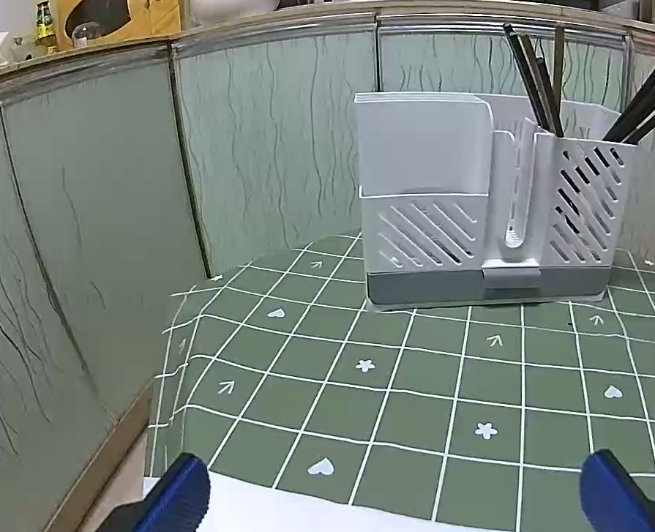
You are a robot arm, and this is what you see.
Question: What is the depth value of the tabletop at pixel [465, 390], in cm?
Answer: 30.2

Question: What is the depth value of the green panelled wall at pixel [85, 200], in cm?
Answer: 72.3

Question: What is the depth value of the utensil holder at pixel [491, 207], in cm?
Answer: 35.7

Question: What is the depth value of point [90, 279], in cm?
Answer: 74.9

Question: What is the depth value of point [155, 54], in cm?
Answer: 84.2

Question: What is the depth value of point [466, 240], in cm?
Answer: 36.7

